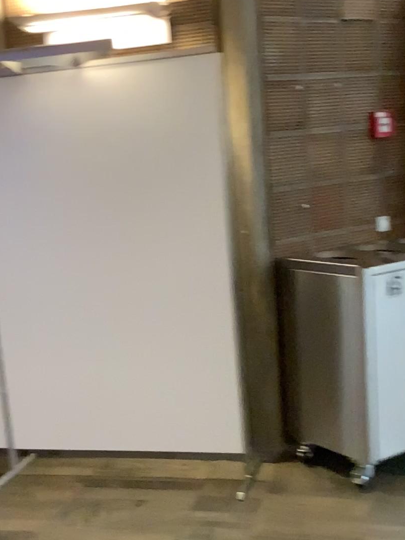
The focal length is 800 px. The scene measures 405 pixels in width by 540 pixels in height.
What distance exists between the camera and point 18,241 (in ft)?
12.5

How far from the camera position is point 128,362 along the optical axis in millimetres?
3790

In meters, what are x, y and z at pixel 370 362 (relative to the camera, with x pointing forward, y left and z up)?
(3.44, -0.72, -0.40)

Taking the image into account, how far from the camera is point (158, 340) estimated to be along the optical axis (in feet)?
12.2

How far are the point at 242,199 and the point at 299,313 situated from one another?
2.02 ft

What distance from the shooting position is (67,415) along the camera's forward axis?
3.93 m

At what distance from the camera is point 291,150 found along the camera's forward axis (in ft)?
12.7

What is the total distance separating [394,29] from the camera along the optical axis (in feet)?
13.9

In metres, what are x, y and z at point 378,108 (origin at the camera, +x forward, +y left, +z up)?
(4.20, -0.91, 0.83)

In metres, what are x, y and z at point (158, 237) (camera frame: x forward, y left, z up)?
(3.65, 0.20, 0.15)

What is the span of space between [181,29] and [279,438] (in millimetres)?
2016

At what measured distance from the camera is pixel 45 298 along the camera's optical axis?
384 cm

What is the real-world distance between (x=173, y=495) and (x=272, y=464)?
0.55 m

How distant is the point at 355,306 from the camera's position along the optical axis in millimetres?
3380

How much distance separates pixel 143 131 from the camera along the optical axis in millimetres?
3596
